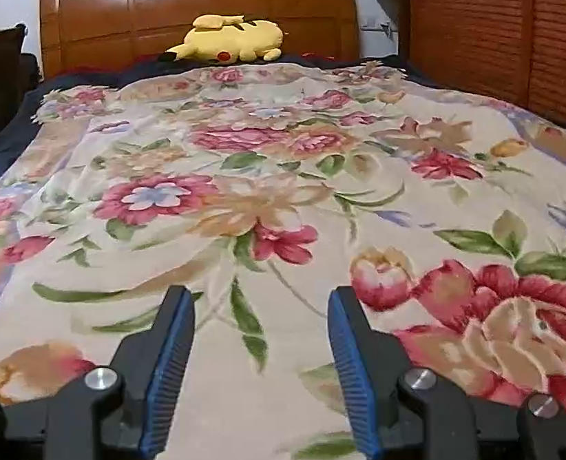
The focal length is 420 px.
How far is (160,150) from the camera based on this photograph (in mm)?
906

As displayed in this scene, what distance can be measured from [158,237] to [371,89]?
1.03 metres

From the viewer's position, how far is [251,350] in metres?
0.40

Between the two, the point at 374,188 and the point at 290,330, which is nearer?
the point at 290,330

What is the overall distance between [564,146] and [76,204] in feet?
3.15

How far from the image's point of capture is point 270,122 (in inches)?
43.53

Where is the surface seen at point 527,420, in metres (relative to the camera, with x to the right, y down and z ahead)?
(0.048, 0.038, 0.067)

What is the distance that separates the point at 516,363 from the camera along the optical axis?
35.1 centimetres

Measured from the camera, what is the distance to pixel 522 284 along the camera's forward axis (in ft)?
1.50

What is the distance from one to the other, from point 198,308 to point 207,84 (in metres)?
1.19

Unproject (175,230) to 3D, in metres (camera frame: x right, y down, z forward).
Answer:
(-0.154, 0.002, 0.595)

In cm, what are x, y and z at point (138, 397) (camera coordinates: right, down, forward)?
(-2.8, 3.4, 7.6)

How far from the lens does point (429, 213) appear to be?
621 millimetres

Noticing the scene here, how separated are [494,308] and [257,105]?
1.01m

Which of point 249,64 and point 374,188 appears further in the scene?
point 249,64

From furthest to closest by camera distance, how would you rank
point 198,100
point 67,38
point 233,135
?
point 67,38 → point 198,100 → point 233,135

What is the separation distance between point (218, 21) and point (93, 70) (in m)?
0.55

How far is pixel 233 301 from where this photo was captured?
0.46m

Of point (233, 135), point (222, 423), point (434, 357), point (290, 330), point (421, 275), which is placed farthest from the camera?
point (233, 135)

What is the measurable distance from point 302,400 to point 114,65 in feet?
5.60

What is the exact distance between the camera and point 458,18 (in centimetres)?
131.6

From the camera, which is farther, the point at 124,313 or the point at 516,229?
the point at 516,229

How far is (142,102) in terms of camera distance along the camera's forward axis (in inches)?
50.59
